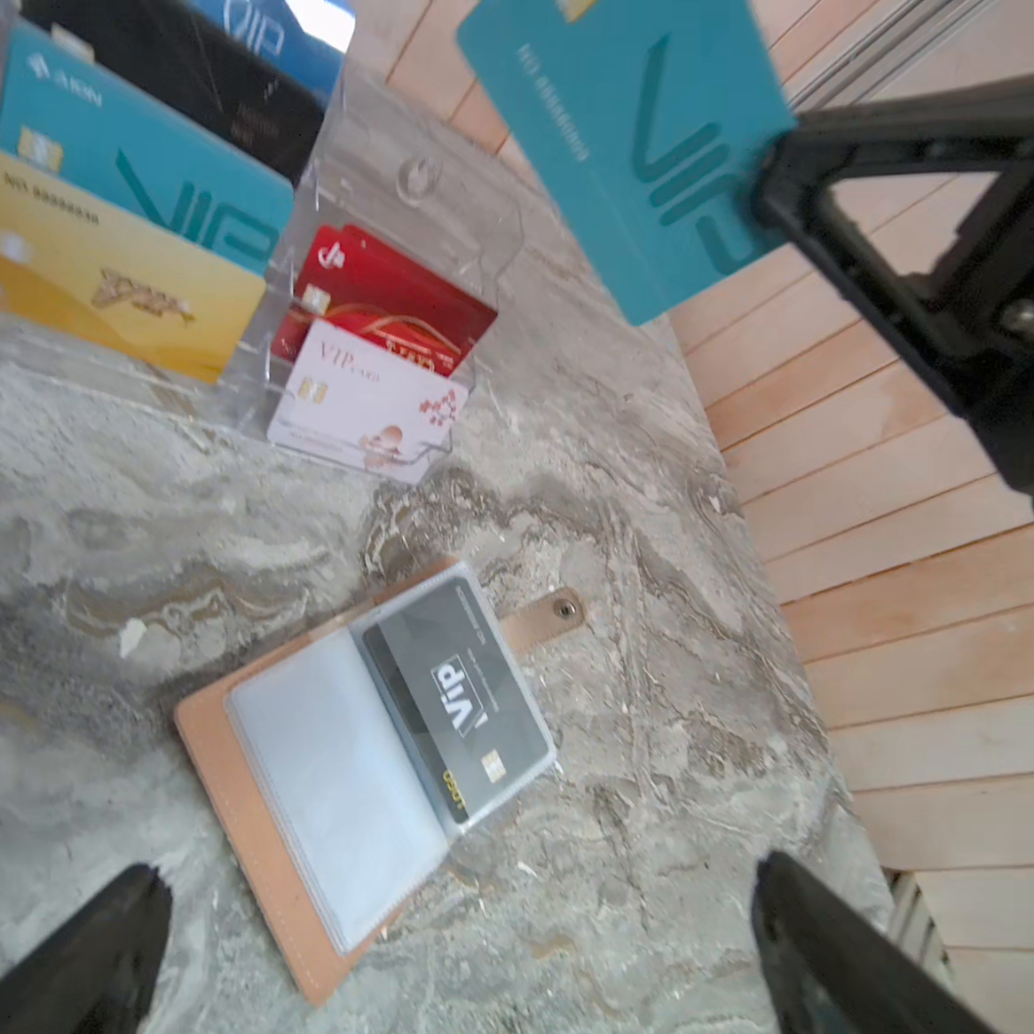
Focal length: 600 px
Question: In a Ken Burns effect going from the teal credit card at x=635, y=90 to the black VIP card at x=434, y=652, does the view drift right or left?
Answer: Left.

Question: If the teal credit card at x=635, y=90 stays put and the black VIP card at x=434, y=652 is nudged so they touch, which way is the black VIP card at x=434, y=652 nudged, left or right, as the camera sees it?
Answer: Right.

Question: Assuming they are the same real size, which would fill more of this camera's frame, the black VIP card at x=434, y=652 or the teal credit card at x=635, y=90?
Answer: The teal credit card.

